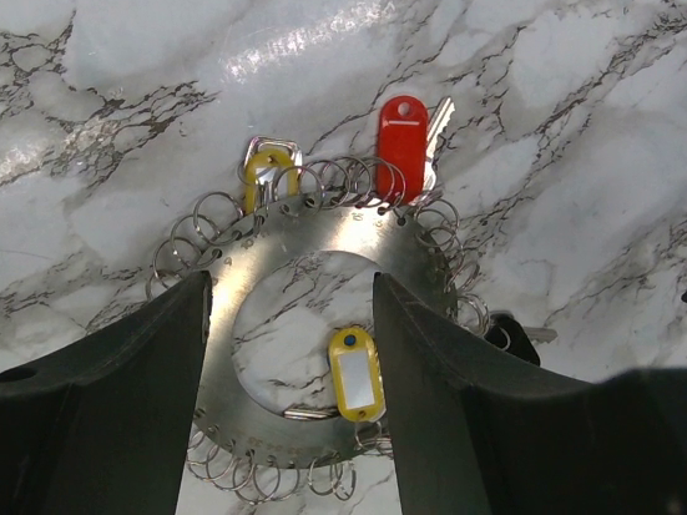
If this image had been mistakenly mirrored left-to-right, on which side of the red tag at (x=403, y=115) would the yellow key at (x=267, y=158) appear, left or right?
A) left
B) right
B

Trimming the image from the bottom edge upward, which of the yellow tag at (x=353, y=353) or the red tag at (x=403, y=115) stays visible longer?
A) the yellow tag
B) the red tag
B

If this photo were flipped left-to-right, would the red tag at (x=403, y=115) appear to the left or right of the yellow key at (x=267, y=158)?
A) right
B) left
B

